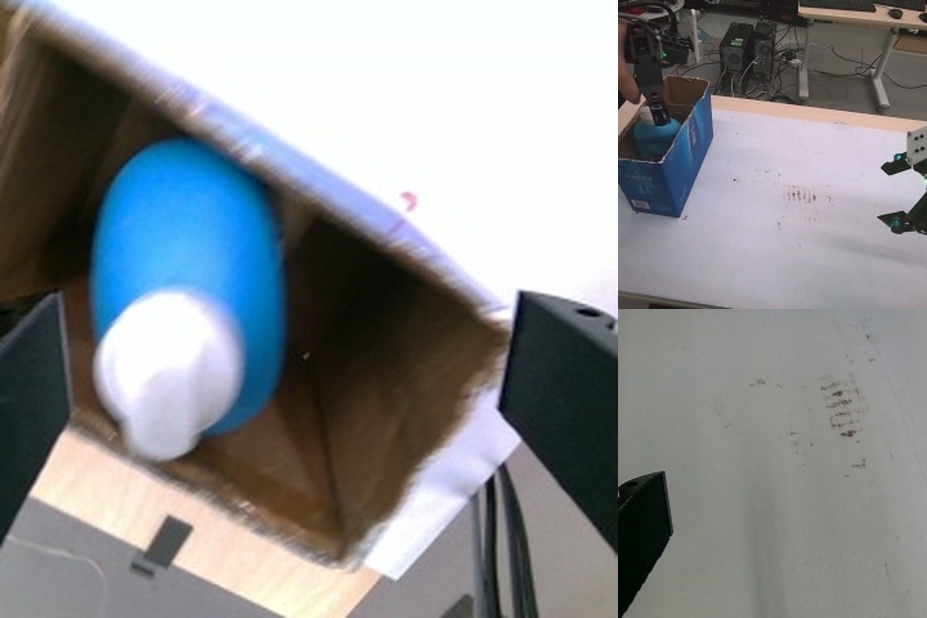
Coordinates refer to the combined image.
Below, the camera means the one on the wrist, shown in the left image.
<question>Is the white cap located at [161, 375] more in the foreground than the point at [531, 169]?</question>
<answer>yes</answer>
<question>depth from camera for the point at [565, 266]
(Unit: cm)</question>
<answer>32.6</answer>
<question>Estimate the distance between the camera and the point at [541, 42]. (Unit: cm)</question>
<answer>28.7</answer>
<question>From the camera's point of view, which is nearer: the point at [343, 137] or the point at [536, 436]?</question>
<answer>point at [536, 436]</answer>
